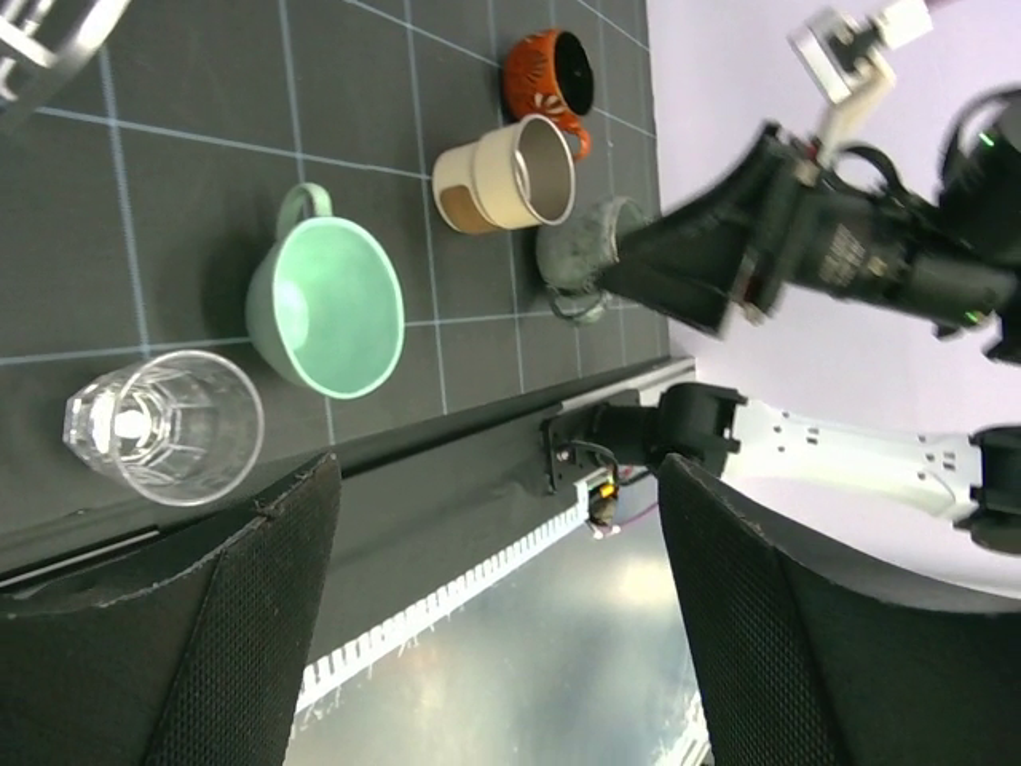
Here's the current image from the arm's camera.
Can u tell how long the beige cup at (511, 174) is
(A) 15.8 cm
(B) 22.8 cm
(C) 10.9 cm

C

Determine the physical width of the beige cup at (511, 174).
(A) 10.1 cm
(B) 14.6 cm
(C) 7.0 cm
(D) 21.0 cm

C

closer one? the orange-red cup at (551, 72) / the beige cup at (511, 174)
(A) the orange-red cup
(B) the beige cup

B

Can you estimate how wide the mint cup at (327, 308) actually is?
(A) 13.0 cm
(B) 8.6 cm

B

